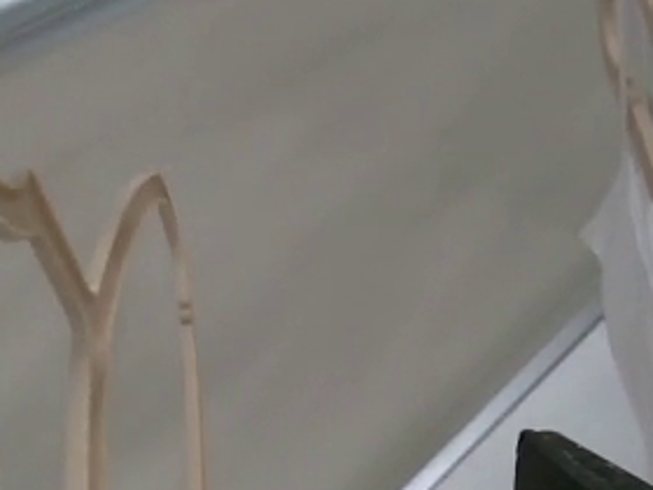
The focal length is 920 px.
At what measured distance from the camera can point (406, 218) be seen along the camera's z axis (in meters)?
0.748

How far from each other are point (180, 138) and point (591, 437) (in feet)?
1.516

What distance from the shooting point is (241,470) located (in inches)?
27.50

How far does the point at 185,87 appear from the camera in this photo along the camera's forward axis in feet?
1.907

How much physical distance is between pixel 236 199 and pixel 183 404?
0.151 m

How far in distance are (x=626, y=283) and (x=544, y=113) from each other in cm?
35.0

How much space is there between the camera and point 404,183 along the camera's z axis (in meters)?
0.734

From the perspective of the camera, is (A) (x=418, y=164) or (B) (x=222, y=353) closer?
(B) (x=222, y=353)

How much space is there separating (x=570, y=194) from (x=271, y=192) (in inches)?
14.37

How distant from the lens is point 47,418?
571 mm

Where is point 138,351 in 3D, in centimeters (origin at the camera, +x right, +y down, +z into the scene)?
(-12.7, 7.2, 60.5)

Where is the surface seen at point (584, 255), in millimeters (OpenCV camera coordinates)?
(259, 13, 938)

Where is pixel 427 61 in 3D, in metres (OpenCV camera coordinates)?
(0.076, -0.137, 0.717)

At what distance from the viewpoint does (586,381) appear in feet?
2.816

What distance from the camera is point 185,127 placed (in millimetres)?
588

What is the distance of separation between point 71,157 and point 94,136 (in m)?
0.019

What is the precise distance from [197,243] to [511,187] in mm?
332

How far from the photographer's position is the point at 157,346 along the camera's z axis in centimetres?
61.4

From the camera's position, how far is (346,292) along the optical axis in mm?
724
